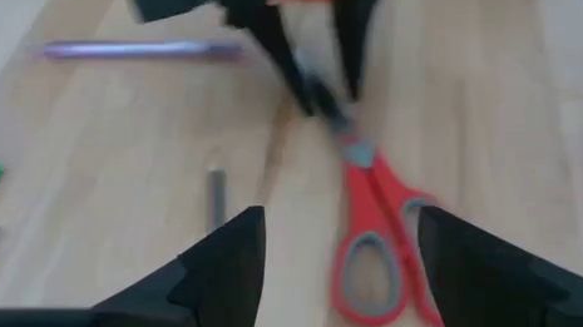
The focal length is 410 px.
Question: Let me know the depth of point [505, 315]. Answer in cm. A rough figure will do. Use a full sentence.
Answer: Point [505, 315] is at a depth of 7 cm.

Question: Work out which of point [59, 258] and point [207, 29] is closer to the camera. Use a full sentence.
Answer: Weighing point [59, 258] against point [207, 29] for camera distance, the nearer is point [59, 258].

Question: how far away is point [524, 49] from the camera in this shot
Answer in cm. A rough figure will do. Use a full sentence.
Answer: The scene depth at point [524, 49] is 30 cm.

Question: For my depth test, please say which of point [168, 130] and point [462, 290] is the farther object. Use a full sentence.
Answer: Of point [168, 130] and point [462, 290], the one with the larger depth is point [168, 130].

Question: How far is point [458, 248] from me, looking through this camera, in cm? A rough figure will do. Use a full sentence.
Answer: The camera is separated from point [458, 248] by 8 cm.

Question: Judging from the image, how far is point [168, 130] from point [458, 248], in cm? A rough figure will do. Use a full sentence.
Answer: Point [458, 248] lies at a distance from point [168, 130] of about 21 cm.

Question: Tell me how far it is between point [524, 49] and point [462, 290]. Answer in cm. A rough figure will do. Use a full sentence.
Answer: The vector from point [524, 49] to point [462, 290] has a length of 28 cm.

